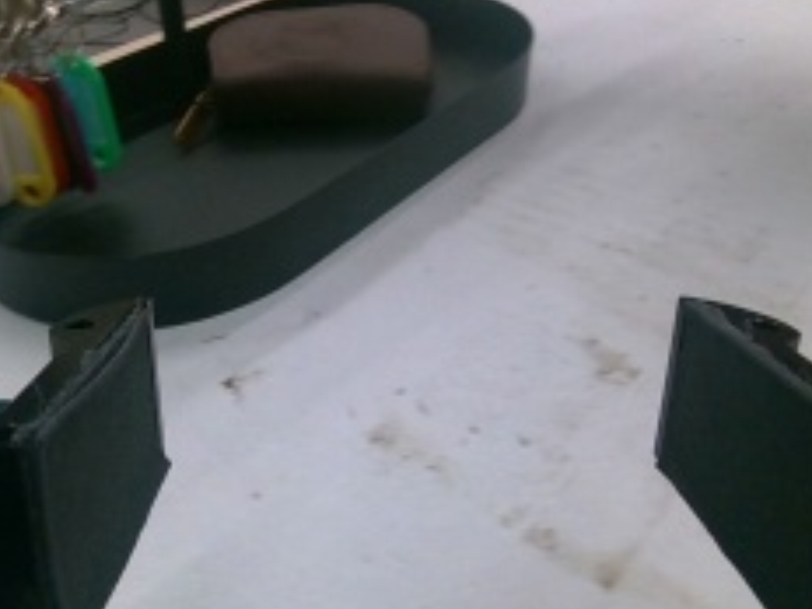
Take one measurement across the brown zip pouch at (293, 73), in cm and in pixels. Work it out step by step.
Physical span ≈ 10.6 cm
Endpoints: (206, 81), (433, 61)
Apparent span = √((433 - 206)² + (81 - 61)²) = 228 px
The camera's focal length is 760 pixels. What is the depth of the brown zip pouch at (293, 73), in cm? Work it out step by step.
Depth = focal length × physical span / apparent span = 760 × 10.6 / 228 = 35.3 cm
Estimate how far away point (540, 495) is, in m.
0.199
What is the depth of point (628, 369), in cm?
23.3
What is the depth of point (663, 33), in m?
0.442
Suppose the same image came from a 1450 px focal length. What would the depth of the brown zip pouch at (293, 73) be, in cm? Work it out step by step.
Depth = focal length × physical span / apparent span = 1450 × 10.6 / 228 = 67.4 cm
